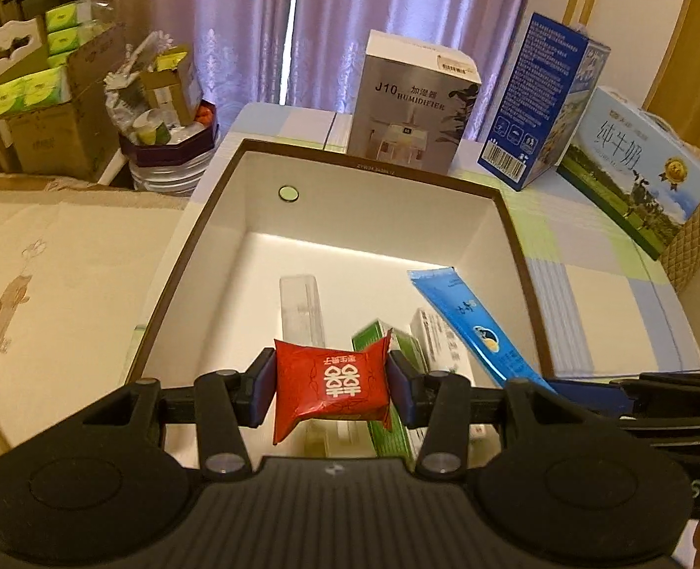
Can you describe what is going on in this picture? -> A black gripper is holding a small red packet over an open white bin with a brown rim, which has a few packages inside. The bin sits on a table with a checked cloth, with several product boxes behind it. Purple curtains and a pile of household items are in the background.
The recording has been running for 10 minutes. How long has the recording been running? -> It has been running for 10 minutes.
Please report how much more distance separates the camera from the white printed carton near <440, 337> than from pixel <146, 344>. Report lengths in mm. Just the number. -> 141
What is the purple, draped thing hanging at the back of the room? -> A curtain
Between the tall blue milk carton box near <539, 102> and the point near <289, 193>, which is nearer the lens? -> point near <289, 193>
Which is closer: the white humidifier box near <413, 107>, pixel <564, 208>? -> white humidifier box near <413, 107>
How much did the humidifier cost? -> The photo doesn't show what the humidifier cost, so I can't tell.
